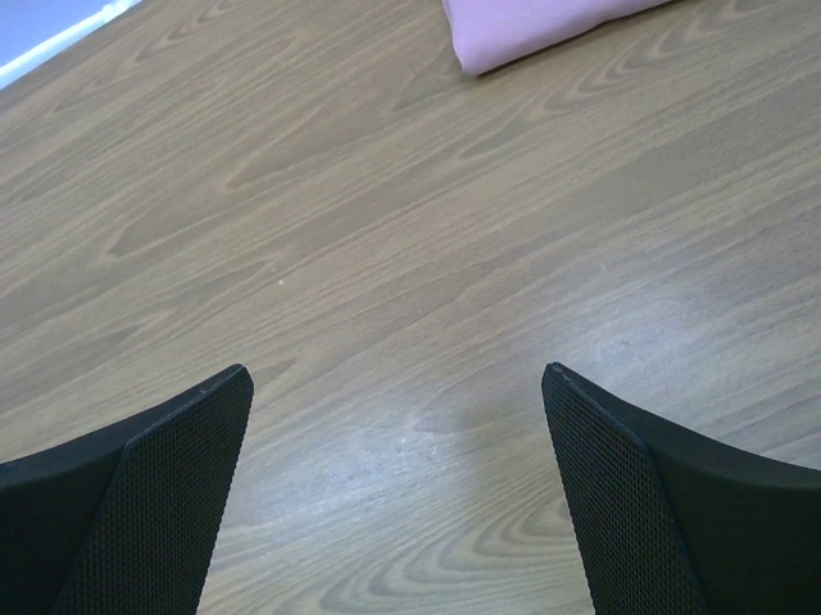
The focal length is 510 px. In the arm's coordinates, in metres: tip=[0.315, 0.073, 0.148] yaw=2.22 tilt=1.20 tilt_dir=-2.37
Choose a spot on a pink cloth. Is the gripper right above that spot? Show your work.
Pink cloth: at (494, 31)
Going straight down, the gripper lands at: (480, 417)
Offset right in the image ≈ 0.027 m
Offset up in the image ≈ 0.223 m
Image right, in the arm's axes = (cos(yaw), sin(yaw)) = (cos(2.22), sin(2.22)) = (-0.605, 0.797)
Image up, in the arm's axes = (-sin(yaw), cos(yaw)) = (-0.797, -0.605)
Move = offset right · image right + offset up · image up = 0.027 · (-0.605, 0.797) + 0.223 · (-0.797, -0.605) = (-0.194, -0.113) m
Target = tip + move = (0.315, 0.073) + (-0.194, -0.113) = (0.121, -0.040) m
Length of the move = √((-0.194)² + (-0.113)²) = 0.225 m
Lined up (within 0.02 m)? 0.225 ≥ 0.02, so no
